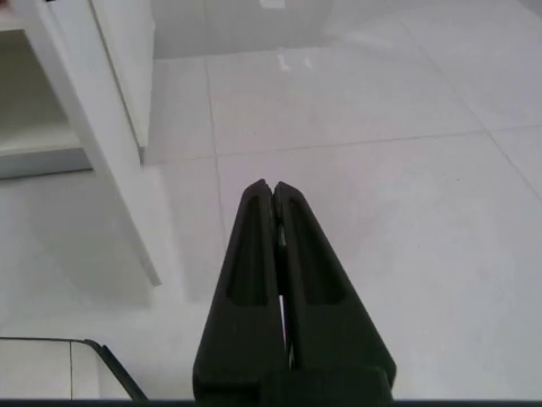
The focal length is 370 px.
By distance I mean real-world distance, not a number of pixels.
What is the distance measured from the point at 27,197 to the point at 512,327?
3.753 ft

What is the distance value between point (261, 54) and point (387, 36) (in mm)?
509

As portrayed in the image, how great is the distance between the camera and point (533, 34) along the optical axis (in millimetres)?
1477

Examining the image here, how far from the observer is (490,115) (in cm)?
116.0

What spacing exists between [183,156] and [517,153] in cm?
93.3

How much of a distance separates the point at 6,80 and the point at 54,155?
30.8 centimetres

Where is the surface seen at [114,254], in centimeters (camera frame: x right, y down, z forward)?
(-35.7, 11.7, 80.3)

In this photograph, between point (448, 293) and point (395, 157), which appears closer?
point (448, 293)

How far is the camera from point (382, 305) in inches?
30.00

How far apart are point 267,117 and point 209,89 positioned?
0.237m

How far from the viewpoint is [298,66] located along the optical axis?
4.292 ft

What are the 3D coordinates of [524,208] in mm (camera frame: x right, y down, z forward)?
(621, 13, 940)

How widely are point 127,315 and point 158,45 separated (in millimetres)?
974

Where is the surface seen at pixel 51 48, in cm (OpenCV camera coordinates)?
(-19.0, -13.4, 30.0)

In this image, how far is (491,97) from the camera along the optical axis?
1.221 meters

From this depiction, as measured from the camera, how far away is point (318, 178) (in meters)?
0.976

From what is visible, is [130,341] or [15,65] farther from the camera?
[15,65]

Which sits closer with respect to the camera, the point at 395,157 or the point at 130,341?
the point at 130,341

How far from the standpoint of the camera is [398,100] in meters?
1.196

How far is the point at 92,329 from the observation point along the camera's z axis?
0.700 m

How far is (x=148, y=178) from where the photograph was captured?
0.947 m
